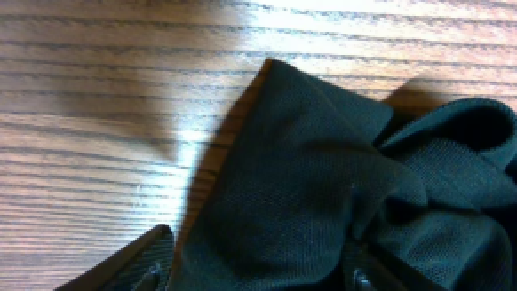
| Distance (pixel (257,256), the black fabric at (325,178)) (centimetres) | 3 |
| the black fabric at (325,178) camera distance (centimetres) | 9 |
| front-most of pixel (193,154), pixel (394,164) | pixel (394,164) |
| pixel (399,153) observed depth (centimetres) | 10 |
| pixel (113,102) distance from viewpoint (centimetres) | 10 |
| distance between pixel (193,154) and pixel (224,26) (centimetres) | 5 |
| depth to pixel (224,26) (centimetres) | 9 |
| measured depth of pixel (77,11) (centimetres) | 8 |
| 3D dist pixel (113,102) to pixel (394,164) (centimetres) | 10 |
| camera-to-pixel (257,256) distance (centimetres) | 9 |
